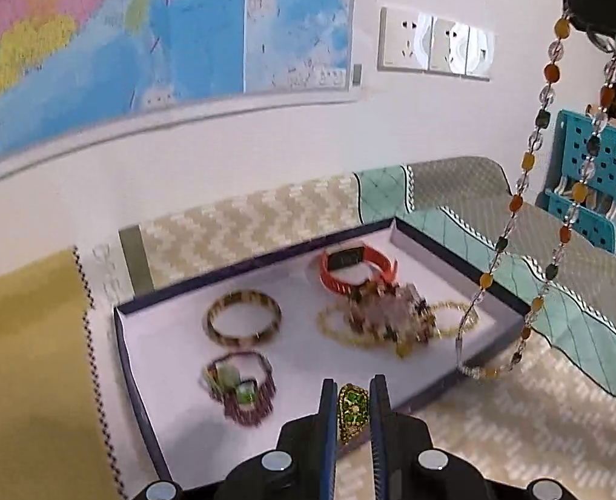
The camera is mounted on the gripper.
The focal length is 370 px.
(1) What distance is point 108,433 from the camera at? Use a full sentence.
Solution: The depth at point 108,433 is 20.5 cm.
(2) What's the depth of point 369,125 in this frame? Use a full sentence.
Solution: Relative to the camera, point 369,125 sits at a depth of 47.1 cm.
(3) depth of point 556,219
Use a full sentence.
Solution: The depth of point 556,219 is 46.2 cm.
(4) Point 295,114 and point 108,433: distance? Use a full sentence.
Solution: The distance from point 295,114 to point 108,433 is 36.8 cm.
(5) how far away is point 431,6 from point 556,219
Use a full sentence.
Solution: The actual distance between point 556,219 and point 431,6 is close to 36.0 cm.
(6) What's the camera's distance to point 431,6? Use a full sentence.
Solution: The distance between the lens and point 431,6 is 42.1 cm.
